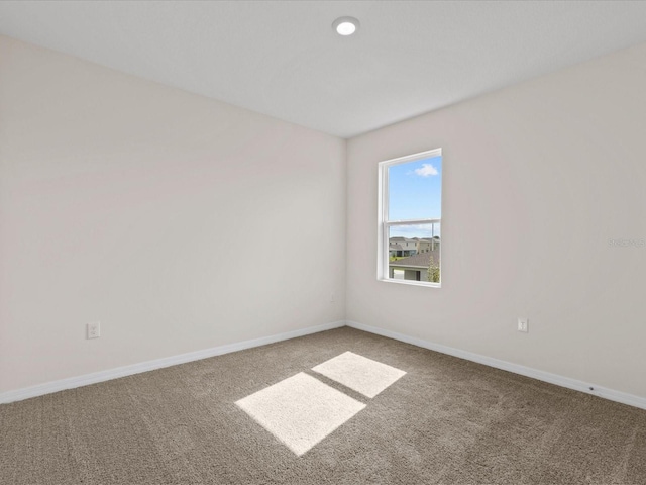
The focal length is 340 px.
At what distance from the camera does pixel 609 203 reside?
2.52 meters

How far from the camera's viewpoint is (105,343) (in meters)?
2.76

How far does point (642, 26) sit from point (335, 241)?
3.28m

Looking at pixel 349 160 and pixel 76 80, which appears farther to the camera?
pixel 349 160

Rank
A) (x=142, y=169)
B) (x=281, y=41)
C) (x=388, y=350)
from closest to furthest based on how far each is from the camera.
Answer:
(x=281, y=41) < (x=142, y=169) < (x=388, y=350)

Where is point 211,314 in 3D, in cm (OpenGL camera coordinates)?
(-110, -71, -337)

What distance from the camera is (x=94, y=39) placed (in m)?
2.40

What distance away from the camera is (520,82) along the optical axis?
293cm

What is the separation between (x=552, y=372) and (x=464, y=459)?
4.94ft

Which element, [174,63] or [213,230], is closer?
[174,63]

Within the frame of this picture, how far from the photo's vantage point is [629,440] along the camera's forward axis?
1972mm

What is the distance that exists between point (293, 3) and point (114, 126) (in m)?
1.78

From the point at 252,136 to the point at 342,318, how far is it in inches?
101

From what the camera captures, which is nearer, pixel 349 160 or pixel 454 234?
pixel 454 234

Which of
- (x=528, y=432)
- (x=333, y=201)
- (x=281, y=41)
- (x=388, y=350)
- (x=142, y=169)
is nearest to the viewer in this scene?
(x=528, y=432)

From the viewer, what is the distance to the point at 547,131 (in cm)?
281

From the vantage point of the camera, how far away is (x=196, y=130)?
3.25 meters

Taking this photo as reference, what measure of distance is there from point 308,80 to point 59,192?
2.14 meters

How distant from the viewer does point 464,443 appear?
1931 millimetres

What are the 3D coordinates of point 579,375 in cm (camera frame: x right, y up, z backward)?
(199, -103, -265)

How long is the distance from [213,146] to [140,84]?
0.77 metres

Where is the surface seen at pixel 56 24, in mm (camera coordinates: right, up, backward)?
(-1746, 1422, -2240)

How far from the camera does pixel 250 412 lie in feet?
7.44
